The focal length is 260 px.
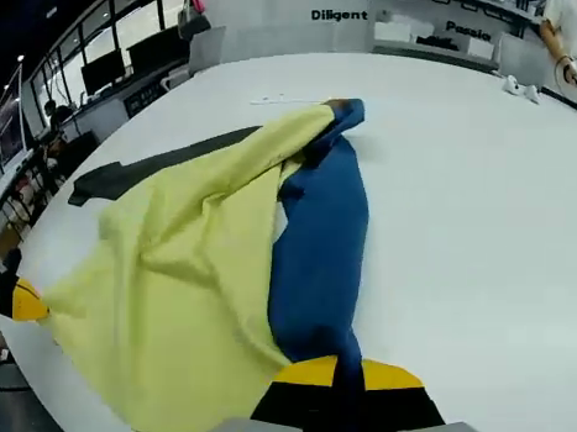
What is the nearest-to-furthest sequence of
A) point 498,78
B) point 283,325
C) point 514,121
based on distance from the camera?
point 283,325
point 514,121
point 498,78

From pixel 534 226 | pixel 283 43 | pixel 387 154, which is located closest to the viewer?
pixel 534 226

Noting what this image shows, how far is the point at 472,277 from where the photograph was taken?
0.525 ft

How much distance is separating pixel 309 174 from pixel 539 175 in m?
0.323

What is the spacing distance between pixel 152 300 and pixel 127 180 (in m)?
0.239

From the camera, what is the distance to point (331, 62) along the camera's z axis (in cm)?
72.8

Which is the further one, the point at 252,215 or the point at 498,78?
the point at 498,78

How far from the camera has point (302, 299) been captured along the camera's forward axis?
0.137 meters

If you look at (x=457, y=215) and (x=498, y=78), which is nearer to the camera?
(x=457, y=215)

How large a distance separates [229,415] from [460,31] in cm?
297.7

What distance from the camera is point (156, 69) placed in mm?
1890

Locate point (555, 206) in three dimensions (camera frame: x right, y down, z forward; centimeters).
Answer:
(31.7, -2.2, 19.1)

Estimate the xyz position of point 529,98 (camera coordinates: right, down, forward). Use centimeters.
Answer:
(72.7, -41.7, 49.9)

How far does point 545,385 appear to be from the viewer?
0.266ft

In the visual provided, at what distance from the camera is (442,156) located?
0.279 meters

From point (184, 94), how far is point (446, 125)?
705mm

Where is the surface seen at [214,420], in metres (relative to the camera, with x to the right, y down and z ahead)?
(-0.055, 0.123, 0.122)

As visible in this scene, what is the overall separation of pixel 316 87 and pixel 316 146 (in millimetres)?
324

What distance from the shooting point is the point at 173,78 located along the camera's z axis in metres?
1.952

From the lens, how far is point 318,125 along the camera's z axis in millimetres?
273

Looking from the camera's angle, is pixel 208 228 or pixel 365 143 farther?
pixel 365 143

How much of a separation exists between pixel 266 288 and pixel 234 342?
4.6cm

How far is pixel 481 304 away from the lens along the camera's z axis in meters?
0.143
